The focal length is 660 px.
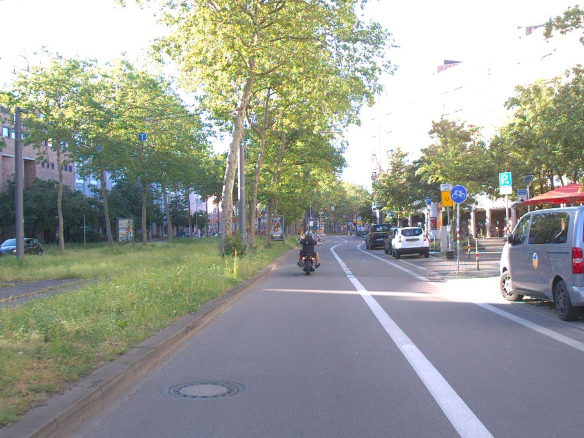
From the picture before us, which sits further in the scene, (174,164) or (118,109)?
(174,164)

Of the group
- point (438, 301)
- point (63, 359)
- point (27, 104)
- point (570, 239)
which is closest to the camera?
point (63, 359)

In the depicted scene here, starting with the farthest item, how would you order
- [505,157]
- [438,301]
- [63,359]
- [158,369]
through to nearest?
[505,157] > [438,301] > [158,369] > [63,359]

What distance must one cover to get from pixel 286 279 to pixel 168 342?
14616 mm

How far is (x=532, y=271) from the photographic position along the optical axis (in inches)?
495

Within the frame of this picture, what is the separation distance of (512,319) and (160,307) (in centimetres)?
620

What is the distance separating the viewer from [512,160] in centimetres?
4853

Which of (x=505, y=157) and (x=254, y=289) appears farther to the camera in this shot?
(x=505, y=157)

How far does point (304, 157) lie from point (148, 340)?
1809 inches

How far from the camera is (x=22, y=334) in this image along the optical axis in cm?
795

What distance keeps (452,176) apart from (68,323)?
94.7 ft

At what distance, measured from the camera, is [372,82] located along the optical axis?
26.3 meters

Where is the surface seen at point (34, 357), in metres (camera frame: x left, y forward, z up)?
(2.64, 6.92, -1.36)

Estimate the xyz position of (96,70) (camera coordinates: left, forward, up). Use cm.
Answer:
(1276, 4392, 926)

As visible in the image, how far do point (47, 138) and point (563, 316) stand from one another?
130 feet

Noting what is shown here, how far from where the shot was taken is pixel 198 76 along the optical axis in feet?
92.0

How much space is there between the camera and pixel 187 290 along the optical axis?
44.8ft

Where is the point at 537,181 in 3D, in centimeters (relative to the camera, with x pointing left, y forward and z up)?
(-1656, 4358, 241)

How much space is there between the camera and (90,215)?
260 feet

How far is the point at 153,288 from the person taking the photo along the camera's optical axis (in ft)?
41.9

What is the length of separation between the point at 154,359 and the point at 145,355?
0.62ft

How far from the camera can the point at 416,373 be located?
7099 mm

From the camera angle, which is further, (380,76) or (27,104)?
(27,104)
